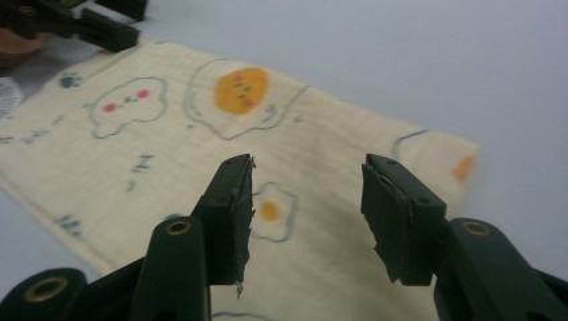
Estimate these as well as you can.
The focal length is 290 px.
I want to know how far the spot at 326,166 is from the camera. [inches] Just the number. 6.1
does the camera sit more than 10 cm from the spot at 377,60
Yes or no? Yes
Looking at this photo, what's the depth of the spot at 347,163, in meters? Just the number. 0.153
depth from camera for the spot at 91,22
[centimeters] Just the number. 21.2
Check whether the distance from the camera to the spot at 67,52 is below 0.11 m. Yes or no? No
